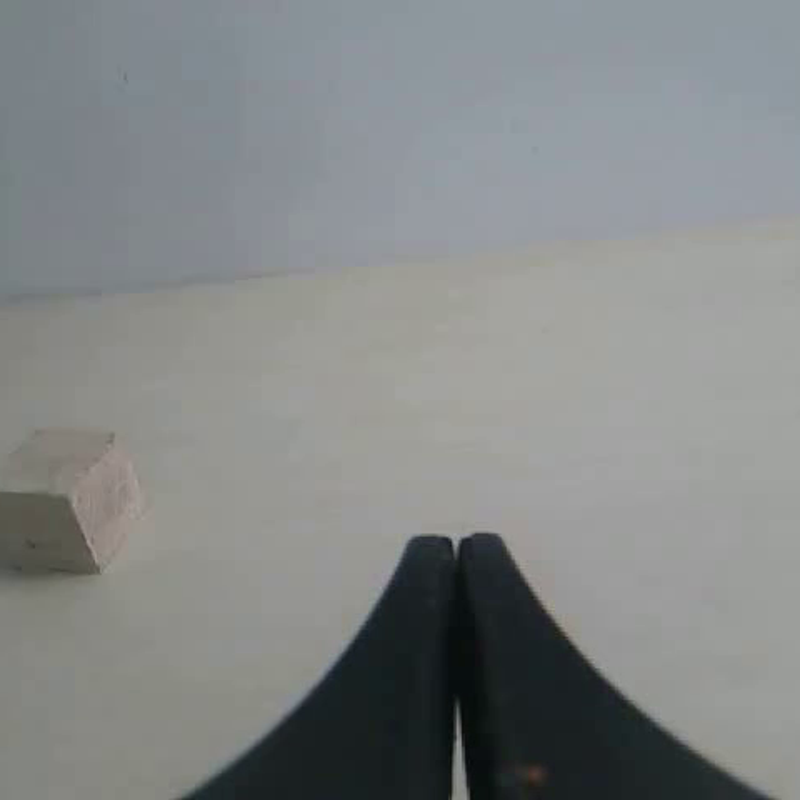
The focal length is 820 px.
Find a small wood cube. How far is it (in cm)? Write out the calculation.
Location: (64, 499)
Opposite edges: (12, 556), (121, 446)
Span in pixels = sqrt((121 - 12)^2 + (556 - 446)^2) = 155 px
Real span ≈ 7.4 cm
Depth = focal length * real span / span in pixels = 820 * 7.4 / 155 = 39.1 cm
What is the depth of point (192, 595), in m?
0.388
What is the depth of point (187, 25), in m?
0.584
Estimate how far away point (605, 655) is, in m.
0.340
